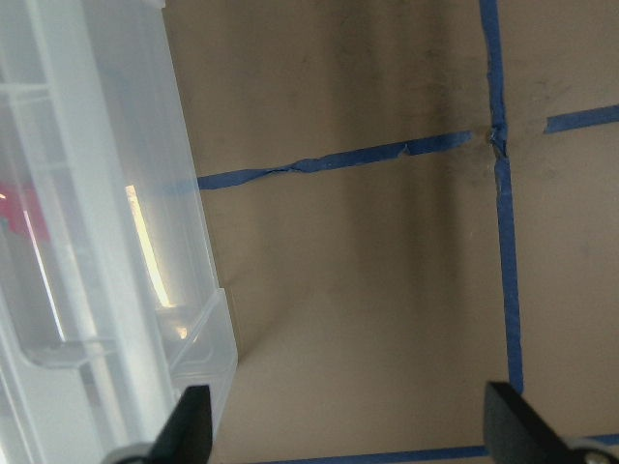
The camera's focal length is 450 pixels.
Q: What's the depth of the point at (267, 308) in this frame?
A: Roughly 33.2 centimetres.
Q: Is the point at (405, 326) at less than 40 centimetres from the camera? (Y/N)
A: Y.
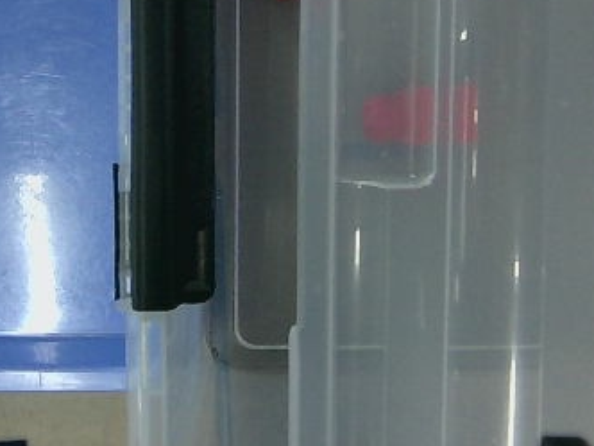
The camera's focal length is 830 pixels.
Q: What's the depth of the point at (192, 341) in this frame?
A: Roughly 35.4 centimetres.
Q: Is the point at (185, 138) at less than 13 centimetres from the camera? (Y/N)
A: N.
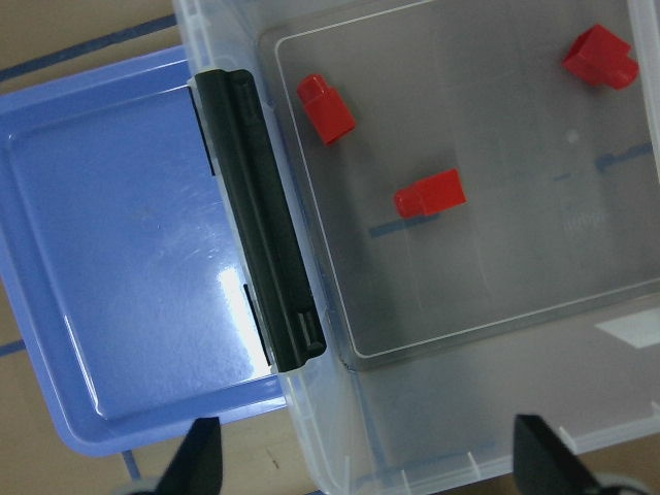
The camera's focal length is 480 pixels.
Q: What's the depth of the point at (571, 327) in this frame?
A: Roughly 46.3 centimetres.
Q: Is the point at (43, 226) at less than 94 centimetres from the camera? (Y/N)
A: Y.
